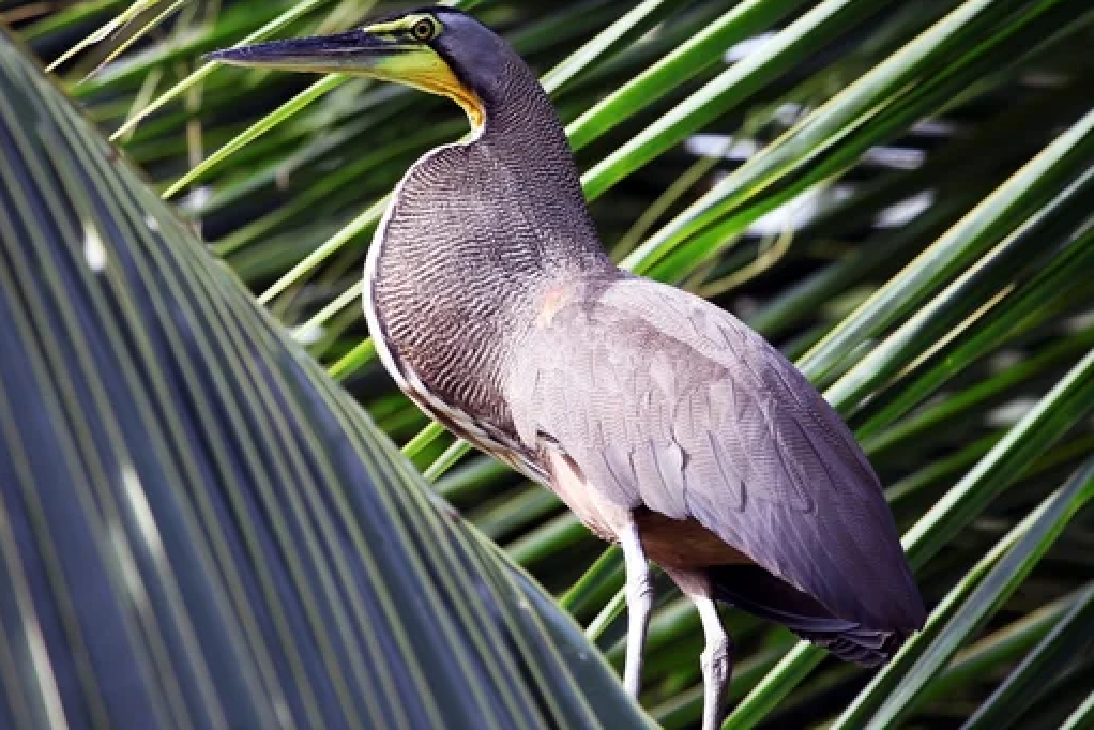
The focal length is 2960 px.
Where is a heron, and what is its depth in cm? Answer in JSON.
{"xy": [604, 367], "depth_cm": 169.0}
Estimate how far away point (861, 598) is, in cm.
161.9
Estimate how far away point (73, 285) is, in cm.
105.4
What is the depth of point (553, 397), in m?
1.69
